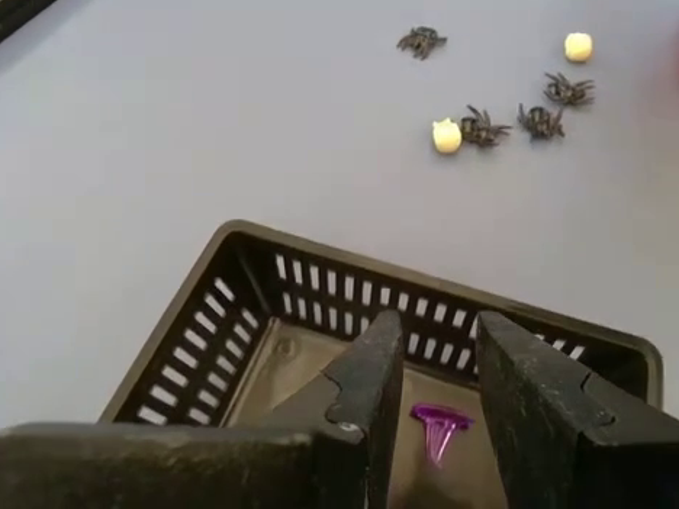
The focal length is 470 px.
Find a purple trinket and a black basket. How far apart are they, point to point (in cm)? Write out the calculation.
Purple trinket: pixel (438, 425), depth ≈ 18.0 cm
Black basket: pixel (203, 321), depth ≈ 16.3 cm
Difference in the image plane ≈ 9.4 cm
Depth difference = 18.0 − 16.3 = 1.7 cm
Total distance = √(difference in the image plane² + depth difference²) = √(9.4² + 1.7²) = 9.6 cm
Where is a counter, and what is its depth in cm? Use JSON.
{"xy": [131, 131], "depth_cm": 26.6}
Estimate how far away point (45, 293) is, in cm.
21.4
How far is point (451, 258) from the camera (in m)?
0.23
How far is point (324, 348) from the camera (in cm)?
19.8
